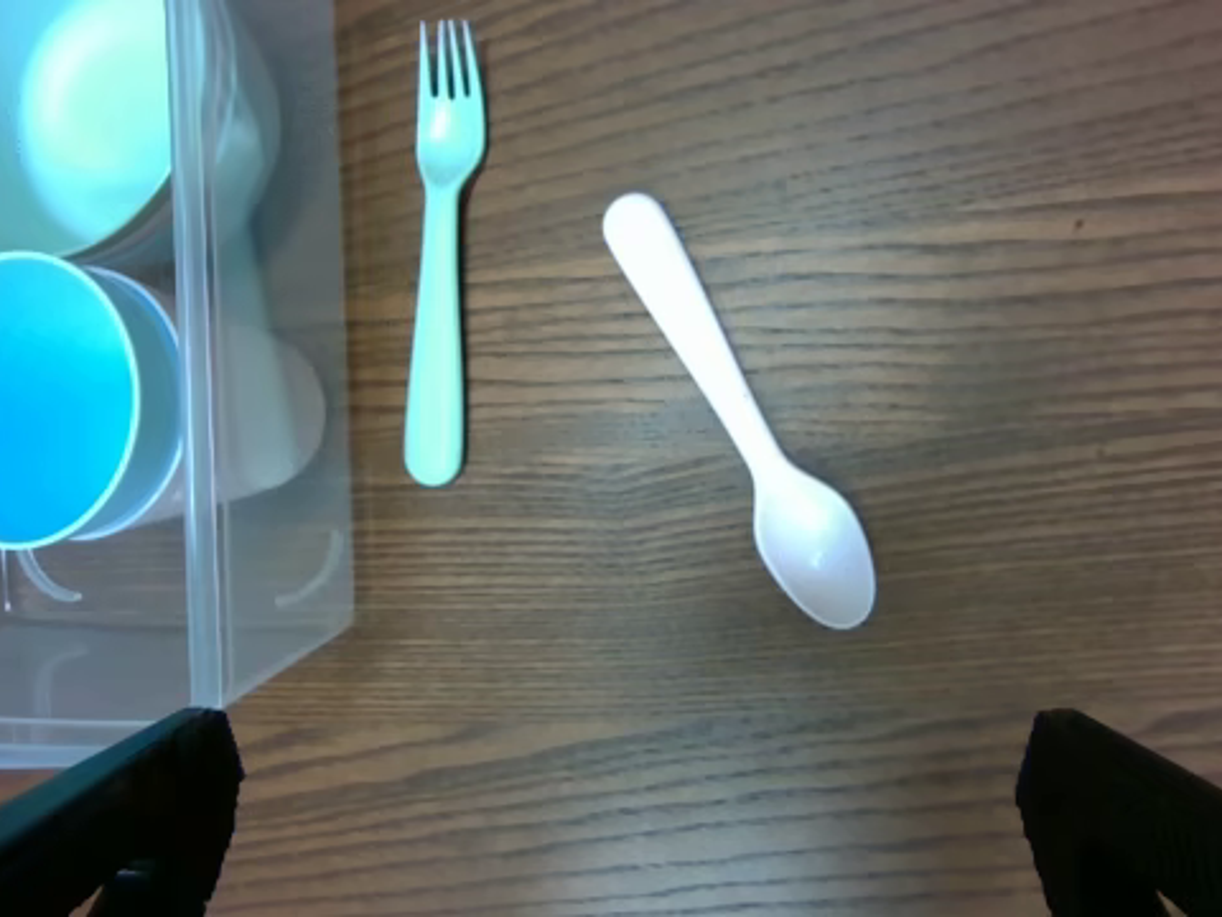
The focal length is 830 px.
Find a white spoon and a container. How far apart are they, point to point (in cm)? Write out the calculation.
White spoon: pixel (808, 531), depth ~ 26.7 cm
Container: pixel (141, 622), depth ~ 32.8 cm
Difference across the image ~ 25.5 cm
Depth difference = 32.8 - 26.7 = 6.1 cm
Total distance = sqrt(difference across the image**2 + depth difference**2) = sqrt(25.5**2 + 6.1**2) = 26.2 cm
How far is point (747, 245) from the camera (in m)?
0.278
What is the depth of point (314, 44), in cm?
30.1
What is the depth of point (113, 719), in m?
0.221
